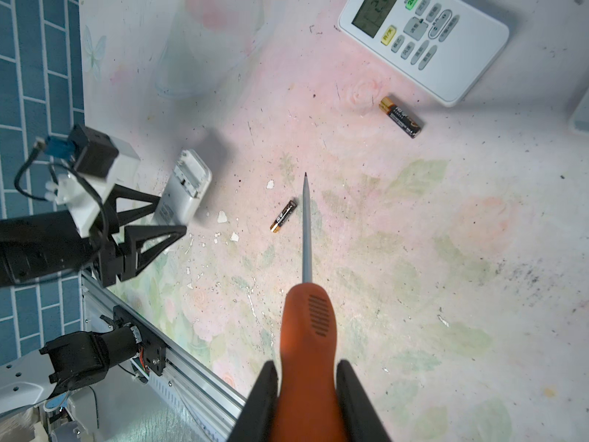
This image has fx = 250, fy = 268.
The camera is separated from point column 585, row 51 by 16.1cm.
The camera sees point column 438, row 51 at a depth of 19.3cm.
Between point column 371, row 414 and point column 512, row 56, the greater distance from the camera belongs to point column 512, row 56.
